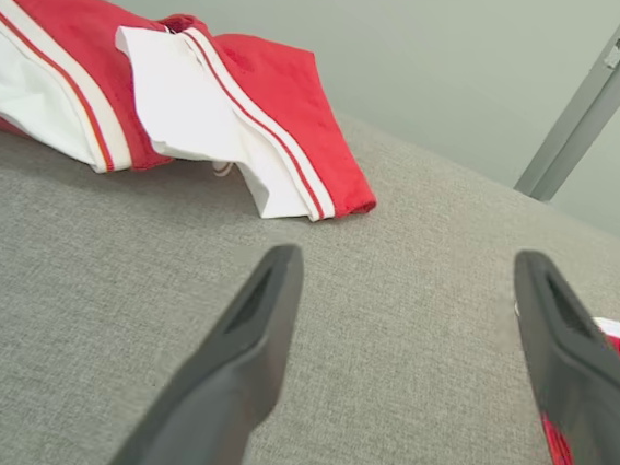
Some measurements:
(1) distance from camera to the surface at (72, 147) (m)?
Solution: approximately 0.262m
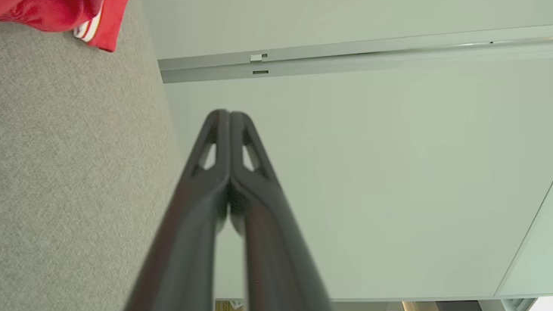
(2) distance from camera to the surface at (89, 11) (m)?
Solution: approximately 0.186m
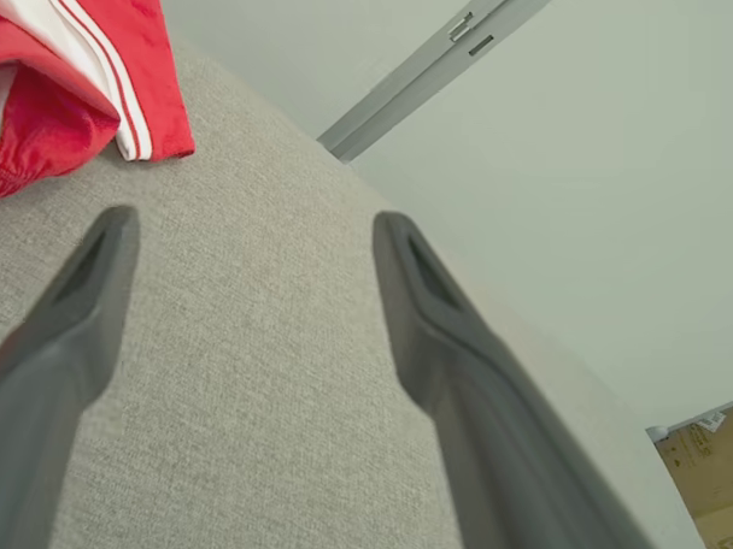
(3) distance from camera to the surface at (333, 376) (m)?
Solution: approximately 0.296m
